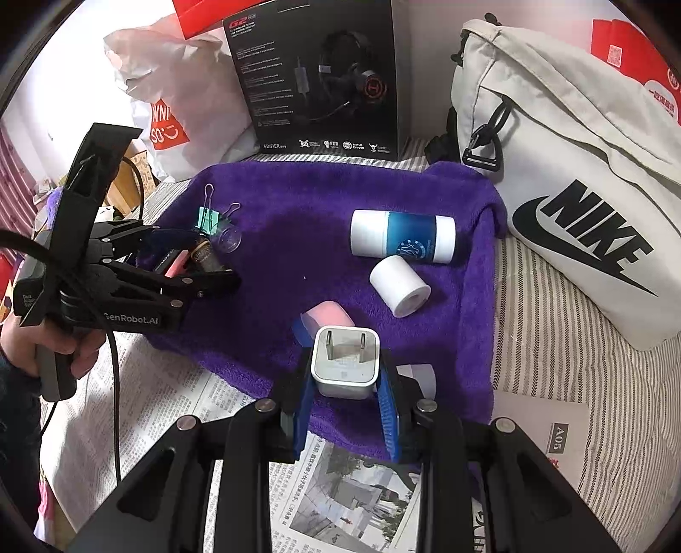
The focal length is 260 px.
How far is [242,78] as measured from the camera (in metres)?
0.24

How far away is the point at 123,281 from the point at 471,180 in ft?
0.89

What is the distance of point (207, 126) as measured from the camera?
27.4 cm

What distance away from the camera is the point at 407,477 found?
0.395 feet

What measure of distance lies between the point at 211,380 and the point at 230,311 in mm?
57

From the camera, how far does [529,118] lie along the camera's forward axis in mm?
127

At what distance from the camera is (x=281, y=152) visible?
34.2 cm

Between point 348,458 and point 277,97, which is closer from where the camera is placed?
point 348,458

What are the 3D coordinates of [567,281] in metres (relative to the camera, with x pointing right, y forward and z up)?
(0.203, 0.177, 0.007)

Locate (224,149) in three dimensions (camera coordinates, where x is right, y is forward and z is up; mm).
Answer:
(-183, 324, 212)

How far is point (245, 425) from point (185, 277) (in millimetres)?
116

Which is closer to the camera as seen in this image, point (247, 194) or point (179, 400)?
point (179, 400)

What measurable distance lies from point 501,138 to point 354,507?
270 millimetres

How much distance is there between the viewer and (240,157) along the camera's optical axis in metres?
0.35

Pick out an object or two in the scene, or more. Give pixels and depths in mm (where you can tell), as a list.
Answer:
- white Nike bag [566,183]
- white plug charger [345,362]: 105 mm
- white shopping bag [178,98]: 210 mm
- small white roll [400,287]: 158 mm

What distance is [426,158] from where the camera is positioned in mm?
302

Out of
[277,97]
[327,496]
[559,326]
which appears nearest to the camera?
[327,496]

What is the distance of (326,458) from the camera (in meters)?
0.13
